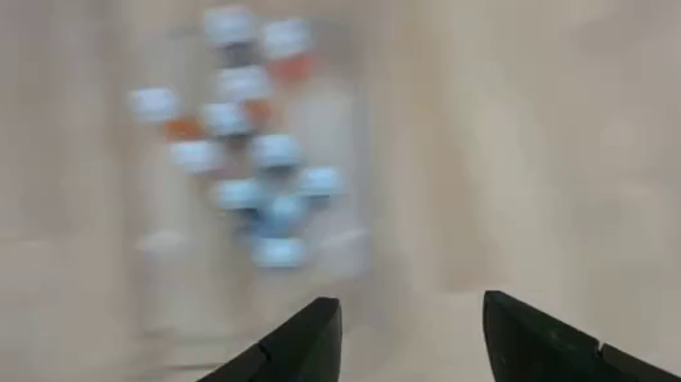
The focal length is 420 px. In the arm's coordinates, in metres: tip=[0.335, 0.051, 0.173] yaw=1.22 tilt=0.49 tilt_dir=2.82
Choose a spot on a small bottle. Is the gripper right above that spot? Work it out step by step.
Small bottle: pixel (286, 36)
Where the gripper would land: (393, 297)
Gap right in the picture ≈ -0.079 m
Gap up in the picture ≈ 0.189 m
Picture right, in the arm's axes = (cos(yaw), sin(yaw)) = (cos(1.22), sin(1.22)) = (0.344, 0.939)
Picture up, in the arm's axes = (-sin(yaw), cos(yaw)) = (-0.939, 0.344)
Move = gap right × picture right + gap up × picture up = -0.079 × (0.344, 0.939) + 0.189 × (-0.939, 0.344) = (-0.205, -0.009) m
Goal = tip + move = (0.335, 0.051) + (-0.205, -0.009) = (0.130, 0.042) m
Distance to move = √((-0.205)² + (-0.009)²) = 0.205 m
Lined up (within 0.02 m)? 0.205 ≥ 0.02, so no
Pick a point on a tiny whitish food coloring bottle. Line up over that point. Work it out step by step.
Tiny whitish food coloring bottle: pixel (231, 26)
Where the gripper would land: (393, 297)
Gap right in the picture ≈ -0.117 m
Gap up in the picture ≈ 0.196 m
Picture right, in the arm's axes = (cos(yaw), sin(yaw)) = (cos(1.22), sin(1.22)) = (0.344, 0.939)
Picture up, in the arm's axes = (-sin(yaw), cos(yaw)) = (-0.939, 0.344)
Move = gap right × picture right + gap up × picture up = -0.117 × (0.344, 0.939) + 0.196 × (-0.939, 0.344) = (-0.224, -0.042) m
Goal = tip + move = (0.335, 0.051) + (-0.224, -0.042) = (0.111, 0.009) m
Distance to move = √((-0.224)² + (-0.042)²) = 0.228 m
Lined up to begin with (within 0.02 m)? 0.228 ≥ 0.02, so no
